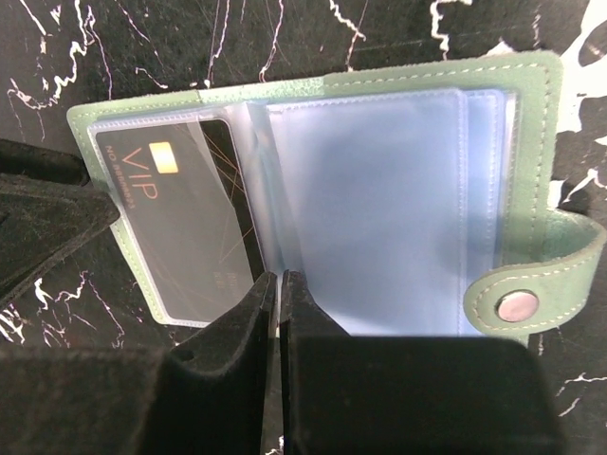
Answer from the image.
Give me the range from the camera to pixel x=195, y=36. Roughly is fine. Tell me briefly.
Close to 0.13 m.

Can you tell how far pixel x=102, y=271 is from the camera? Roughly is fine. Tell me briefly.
Close to 0.21 m.

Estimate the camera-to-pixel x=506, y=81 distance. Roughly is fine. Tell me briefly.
It's 0.10 m away.

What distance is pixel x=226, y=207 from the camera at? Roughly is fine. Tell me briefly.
0.14 m or so.

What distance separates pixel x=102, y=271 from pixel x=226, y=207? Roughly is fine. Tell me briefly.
It comes to 0.10 m.

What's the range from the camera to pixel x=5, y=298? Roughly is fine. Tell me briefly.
I'd say 0.13 m.

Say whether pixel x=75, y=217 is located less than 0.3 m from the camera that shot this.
yep

